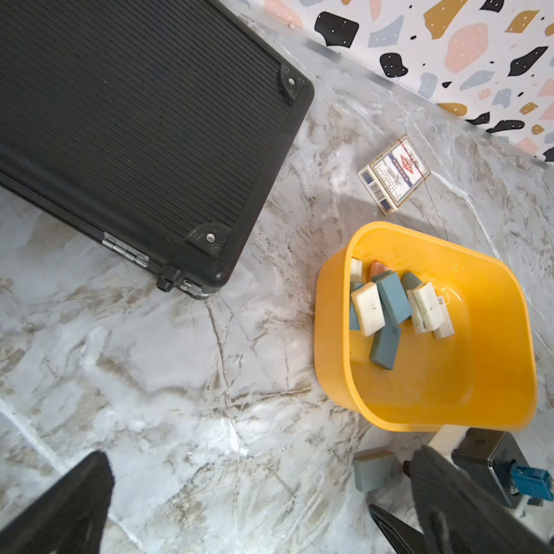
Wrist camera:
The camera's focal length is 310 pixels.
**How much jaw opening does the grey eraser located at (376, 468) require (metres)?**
It measures about 0.029 m.

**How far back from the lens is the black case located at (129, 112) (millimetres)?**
I'd estimate 208 mm.

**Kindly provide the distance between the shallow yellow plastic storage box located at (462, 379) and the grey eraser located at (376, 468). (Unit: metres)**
Somewhere around 0.156 m.

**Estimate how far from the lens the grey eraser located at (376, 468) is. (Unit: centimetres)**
29.0 cm.

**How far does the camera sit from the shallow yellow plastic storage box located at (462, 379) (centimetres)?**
Roughly 36.1 cm.

